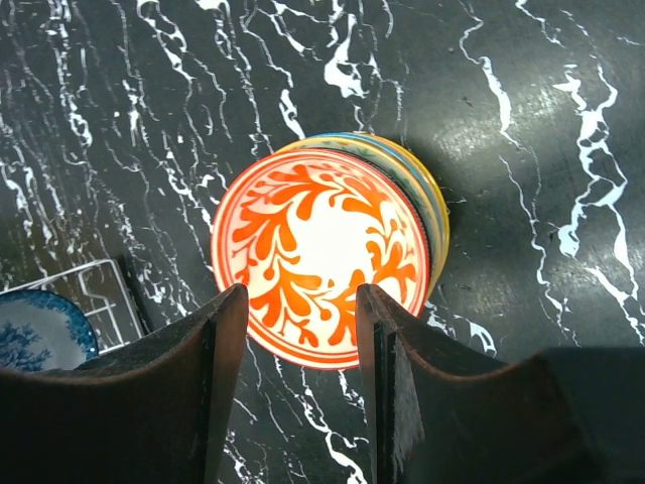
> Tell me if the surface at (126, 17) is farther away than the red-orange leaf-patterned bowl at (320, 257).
yes
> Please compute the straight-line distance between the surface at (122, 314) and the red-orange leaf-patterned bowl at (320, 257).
The segment joining the surface at (122, 314) and the red-orange leaf-patterned bowl at (320, 257) has a length of 13.1 in.
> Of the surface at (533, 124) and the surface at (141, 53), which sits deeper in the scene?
Comparing the surface at (141, 53) and the surface at (533, 124), the more distant object is the surface at (141, 53).
